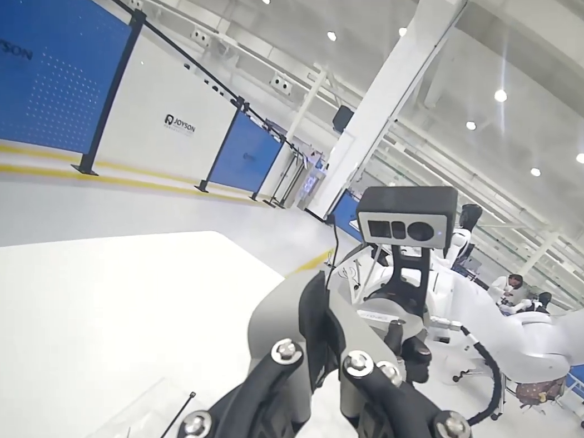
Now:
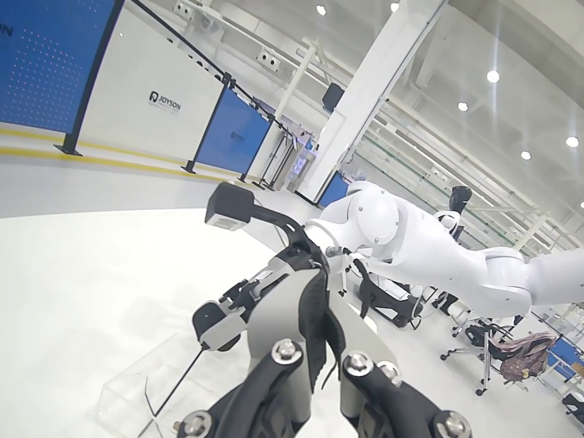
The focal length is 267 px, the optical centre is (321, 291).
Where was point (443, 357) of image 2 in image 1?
[455, 378]
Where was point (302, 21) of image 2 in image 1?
[313, 47]
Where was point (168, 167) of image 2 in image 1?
[182, 186]
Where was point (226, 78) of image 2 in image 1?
[239, 101]
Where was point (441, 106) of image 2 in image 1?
[449, 126]
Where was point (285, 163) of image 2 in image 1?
[296, 182]
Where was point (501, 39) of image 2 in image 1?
[508, 60]
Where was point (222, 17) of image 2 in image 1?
[237, 44]
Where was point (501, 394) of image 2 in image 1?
[517, 418]
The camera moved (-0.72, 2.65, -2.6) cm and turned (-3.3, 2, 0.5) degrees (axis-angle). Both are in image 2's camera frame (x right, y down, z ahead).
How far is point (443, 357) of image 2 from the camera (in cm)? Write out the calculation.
Same point in image 1: (455, 378)
Lens distortion: small
Corrected for the turn = (455, 378) rotated by (3.3, -2, -0.5) degrees = (442, 359)
Disparity in y = 359 - 357 = 2 px, too small to triangulate
Depth by eye ~ 278.0 cm
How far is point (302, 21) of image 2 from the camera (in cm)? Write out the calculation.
Same point in image 1: (313, 47)
Lens distortion: too large to triangulate
Depth by eye ~ 400.2 cm
